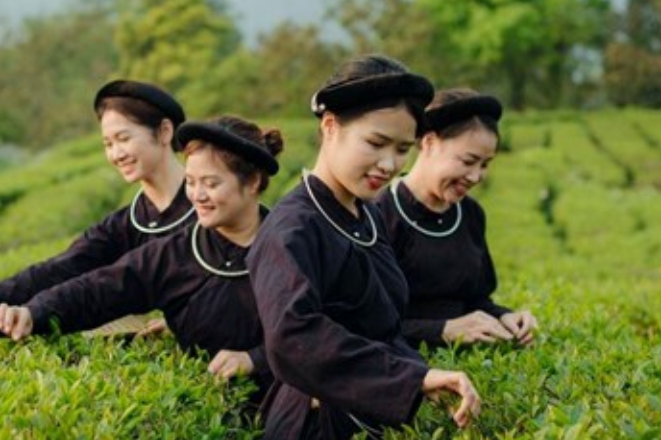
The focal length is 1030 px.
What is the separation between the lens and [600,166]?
2062 cm

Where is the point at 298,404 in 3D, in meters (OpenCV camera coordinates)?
(-0.11, 0.61, 3.48)

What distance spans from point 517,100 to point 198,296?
36.7m

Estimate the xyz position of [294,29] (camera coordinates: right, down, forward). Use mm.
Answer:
(-1247, -6669, 36007)

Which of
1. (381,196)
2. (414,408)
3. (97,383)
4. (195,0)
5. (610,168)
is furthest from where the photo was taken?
(195,0)

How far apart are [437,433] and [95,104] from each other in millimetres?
2528

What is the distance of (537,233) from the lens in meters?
14.6

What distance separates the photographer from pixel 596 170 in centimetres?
2022

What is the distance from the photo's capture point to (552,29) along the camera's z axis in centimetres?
3753

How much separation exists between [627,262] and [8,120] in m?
38.1

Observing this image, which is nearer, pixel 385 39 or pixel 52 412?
pixel 52 412

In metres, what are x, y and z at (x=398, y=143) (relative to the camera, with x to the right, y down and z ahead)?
(0.22, -0.25, 3.29)

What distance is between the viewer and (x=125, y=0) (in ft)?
182

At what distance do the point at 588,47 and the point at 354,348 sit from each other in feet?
124

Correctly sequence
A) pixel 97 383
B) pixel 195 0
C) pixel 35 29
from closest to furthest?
pixel 97 383
pixel 195 0
pixel 35 29

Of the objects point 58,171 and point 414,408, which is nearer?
point 414,408

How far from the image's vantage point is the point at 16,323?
411cm

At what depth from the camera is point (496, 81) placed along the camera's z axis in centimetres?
4133

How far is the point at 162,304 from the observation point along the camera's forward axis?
4256 mm

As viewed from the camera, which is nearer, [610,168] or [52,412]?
[52,412]

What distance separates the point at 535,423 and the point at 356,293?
71cm

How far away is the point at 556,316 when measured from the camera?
18.2 ft

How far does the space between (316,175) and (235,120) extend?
0.72 m
